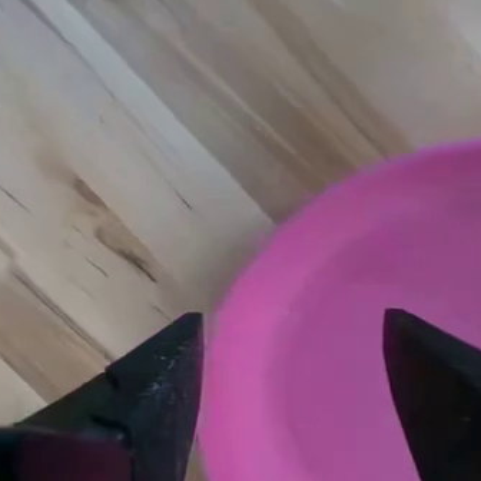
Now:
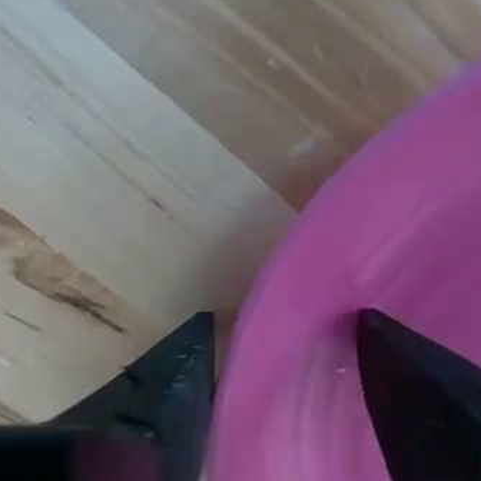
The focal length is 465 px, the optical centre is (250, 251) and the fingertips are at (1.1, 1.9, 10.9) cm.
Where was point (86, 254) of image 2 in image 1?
[142, 230]
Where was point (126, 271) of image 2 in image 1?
[164, 244]
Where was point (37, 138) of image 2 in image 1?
[126, 160]
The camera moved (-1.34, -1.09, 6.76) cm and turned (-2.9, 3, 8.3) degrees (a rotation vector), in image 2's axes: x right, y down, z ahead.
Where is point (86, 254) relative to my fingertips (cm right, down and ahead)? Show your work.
Match in image 1: (142, 230)
Lens distortion: small
With the camera's turn undone = (142, 230) rotated by (2.9, -3, -8.3) degrees = (112, 224)
Parallax in y = 224 - 254 = -30 px
Pixels from centre = 224 - 251 = -27 px
Depth = (focal length * move down - pixels from centre * move ahead) / parallax = (465 * (-1.09) - (-27) * 6.76) / (-30) = (-506.85 - (-182.52)) / (-30) = -324.33 / (-30) = 10.8 cm
Right of the camera = (x - centre x) * depth / focal length = (86 - 250) * 10.8 / 465 = -3.8 cm
Down from the camera = (y - centre y) * depth / focal length = (254 - 251) * 10.8 / 465 = 0.1 cm
From the fingertips = (right, down, depth) - fingertips = (-3.8, 0.1, 10.8) - (1.1, 1.9, 10.9) = (-4.9, -1.8, -0.1) cm
If I closed now, would that point be between the fingertips? maybe
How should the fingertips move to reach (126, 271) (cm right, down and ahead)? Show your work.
Match in image 1: (164, 244)
Lens distortion: small
With the camera's turn undone = (164, 244) rotated by (2.9, -3, -8.3) degrees = (137, 235)
Parallax in y = 235 - 271 = -36 px
Pixels from centre = 235 - 251 = -16 px
Depth = (focal length * move down - pixels from centre * move ahead) / parallax = (465 * (-1.09) - (-16) * 6.76) / (-36) = (-506.85 - (-108.16)) / (-36) = -398.69 / (-36) = 11.1 cm
Right of the camera = (x - centre x) * depth / focal length = (126 - 250) * 11.1 / 465 = -3.0 cm
Down from the camera = (y - centre y) * depth / focal length = (271 - 251) * 11.1 / 465 = 0.5 cm
From the fingertips = (right, down, depth) - fingertips = (-3.0, 0.5, 11.1) - (1.1, 1.9, 10.9) = (-4.1, -1.4, 0.2) cm
If I closed now, would that point be between the fingertips? maybe
